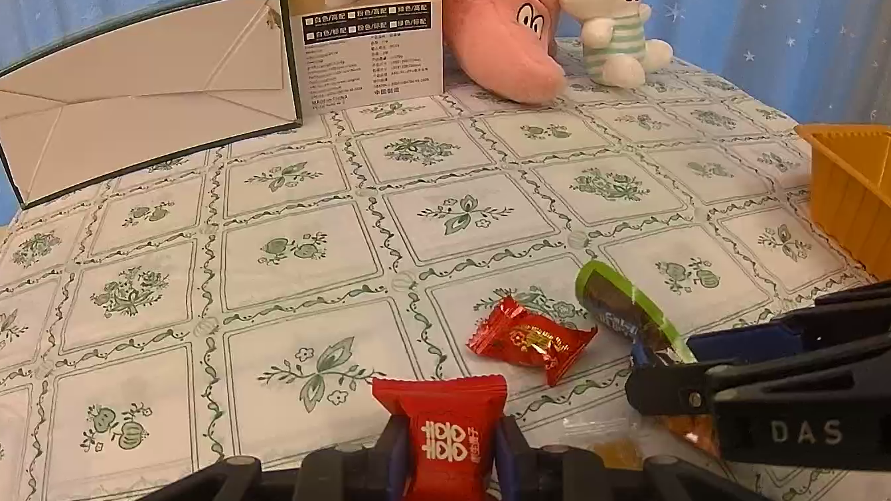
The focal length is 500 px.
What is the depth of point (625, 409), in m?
0.194
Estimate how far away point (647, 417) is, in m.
0.190
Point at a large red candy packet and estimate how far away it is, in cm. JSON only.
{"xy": [454, 415], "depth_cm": 14.1}
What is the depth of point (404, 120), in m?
0.377
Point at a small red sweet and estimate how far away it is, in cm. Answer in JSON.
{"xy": [513, 334], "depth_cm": 20.4}
